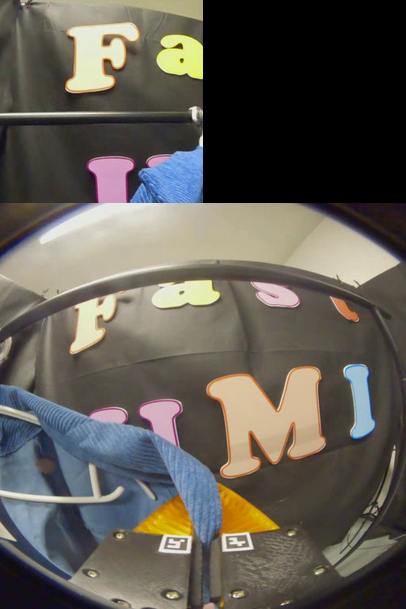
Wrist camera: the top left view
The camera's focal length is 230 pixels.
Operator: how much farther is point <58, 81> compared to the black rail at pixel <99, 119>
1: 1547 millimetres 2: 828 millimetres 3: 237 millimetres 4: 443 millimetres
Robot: 4
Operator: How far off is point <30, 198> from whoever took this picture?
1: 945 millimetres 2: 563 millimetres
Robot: 2
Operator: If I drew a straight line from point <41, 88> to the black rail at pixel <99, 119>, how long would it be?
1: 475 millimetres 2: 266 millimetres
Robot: 1
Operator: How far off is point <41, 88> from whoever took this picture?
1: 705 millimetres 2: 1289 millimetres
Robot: 1
